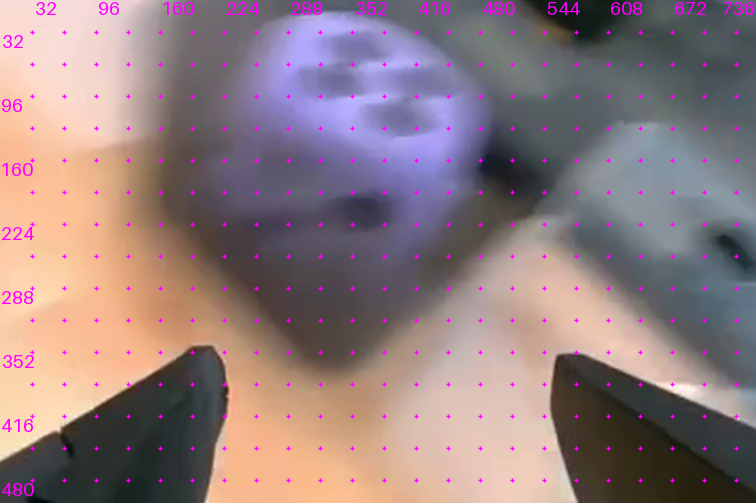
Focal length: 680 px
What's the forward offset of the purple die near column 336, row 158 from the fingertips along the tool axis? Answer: Close to 12.4 cm.
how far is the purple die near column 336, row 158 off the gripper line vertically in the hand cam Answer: Target offset 1.1 cm up.
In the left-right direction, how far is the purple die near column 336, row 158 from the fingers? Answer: Roughly 0.7 cm to the left for the purple die near column 336, row 158.
